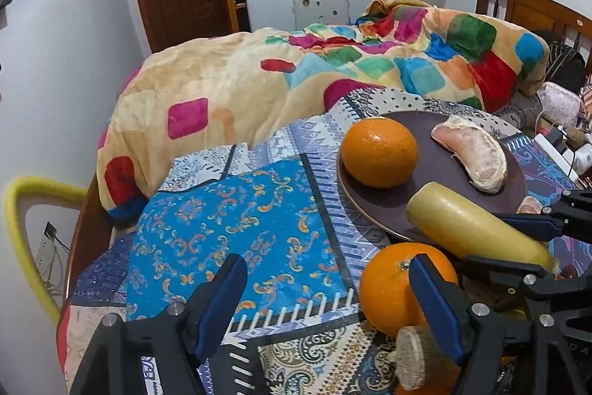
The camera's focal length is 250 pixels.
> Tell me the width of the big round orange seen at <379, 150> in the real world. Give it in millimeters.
I'd put it at 65 millimeters.
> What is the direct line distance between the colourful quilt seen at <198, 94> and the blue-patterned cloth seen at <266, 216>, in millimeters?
About 381 millimeters, straight-line.
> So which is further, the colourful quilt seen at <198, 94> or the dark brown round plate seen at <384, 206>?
Farther: the colourful quilt
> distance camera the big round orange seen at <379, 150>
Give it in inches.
Roughly 7.7 inches.
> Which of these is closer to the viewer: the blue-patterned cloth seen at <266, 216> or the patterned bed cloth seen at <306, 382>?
The patterned bed cloth is closest.
